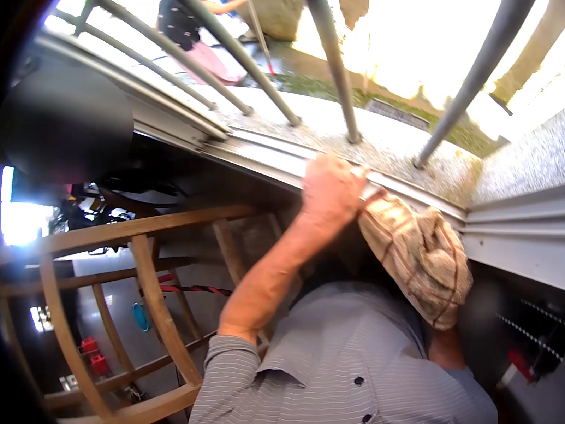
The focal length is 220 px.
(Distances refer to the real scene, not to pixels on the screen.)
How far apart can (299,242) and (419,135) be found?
1.038 feet

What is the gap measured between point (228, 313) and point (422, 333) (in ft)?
1.210

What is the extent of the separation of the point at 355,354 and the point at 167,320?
45.3cm

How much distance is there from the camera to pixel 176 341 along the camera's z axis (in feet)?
1.406

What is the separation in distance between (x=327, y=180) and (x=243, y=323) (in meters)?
0.246

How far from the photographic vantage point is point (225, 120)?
1.769ft

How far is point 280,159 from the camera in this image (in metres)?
0.408

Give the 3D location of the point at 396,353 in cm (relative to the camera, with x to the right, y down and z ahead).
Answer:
(14.5, 19.3, 21.7)

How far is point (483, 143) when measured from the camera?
0.974 m

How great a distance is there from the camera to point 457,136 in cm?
110.3

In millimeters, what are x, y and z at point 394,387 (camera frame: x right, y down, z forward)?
(111, 193, 155)

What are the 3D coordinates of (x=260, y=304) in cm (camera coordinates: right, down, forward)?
(-3.5, 13.4, 29.8)

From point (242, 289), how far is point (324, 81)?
5.411 ft

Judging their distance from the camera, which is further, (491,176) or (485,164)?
(485,164)

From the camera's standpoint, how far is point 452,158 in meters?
0.328

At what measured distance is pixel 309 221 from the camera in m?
0.300

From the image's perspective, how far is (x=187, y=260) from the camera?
172.8 cm

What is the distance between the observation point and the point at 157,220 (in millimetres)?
545

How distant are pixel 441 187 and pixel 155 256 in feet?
5.440
